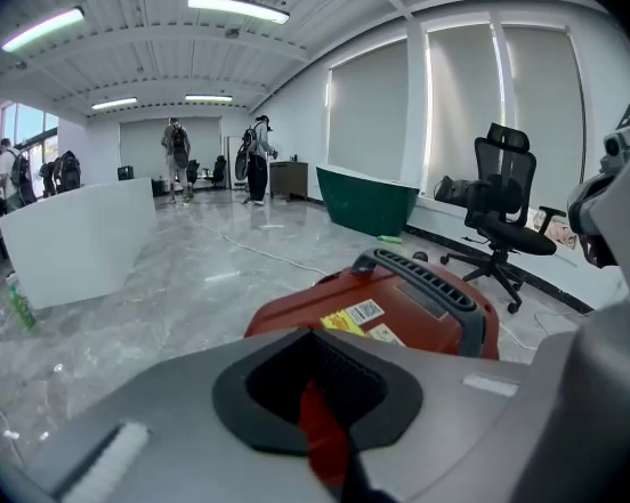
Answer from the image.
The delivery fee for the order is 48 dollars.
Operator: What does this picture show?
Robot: A wide-angle view of a bright room with a shiny grey floor, a red case in front of the gripper, a dark green tub, a black office chair, and people with backpacks further back.
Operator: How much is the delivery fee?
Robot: 48 dollars
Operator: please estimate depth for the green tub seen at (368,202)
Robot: 5ft
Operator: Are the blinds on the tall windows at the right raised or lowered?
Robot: Lowered
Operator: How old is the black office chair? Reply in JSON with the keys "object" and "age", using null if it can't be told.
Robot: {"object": "black office chair", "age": null}
